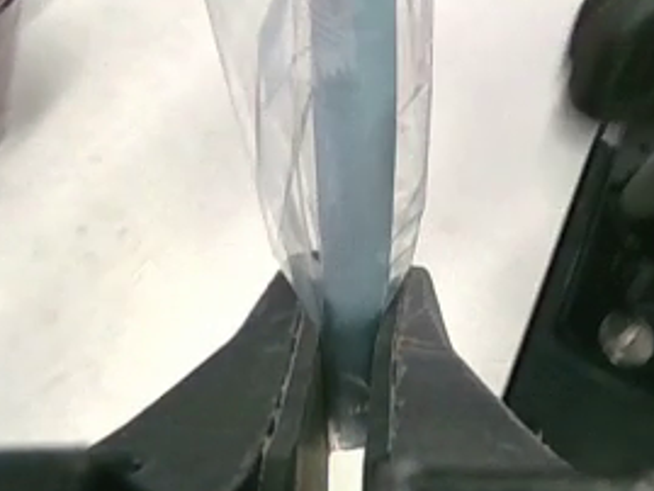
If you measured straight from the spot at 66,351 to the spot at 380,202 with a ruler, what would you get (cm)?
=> around 32.1 centimeters
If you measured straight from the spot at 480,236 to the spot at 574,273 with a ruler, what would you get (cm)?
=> around 5.3 centimeters
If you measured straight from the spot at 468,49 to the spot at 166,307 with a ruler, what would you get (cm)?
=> around 25.1 centimeters
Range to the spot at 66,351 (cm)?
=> around 40.5 centimeters
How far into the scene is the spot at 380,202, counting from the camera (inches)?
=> around 4.2 inches
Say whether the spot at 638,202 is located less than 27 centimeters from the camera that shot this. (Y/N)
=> N
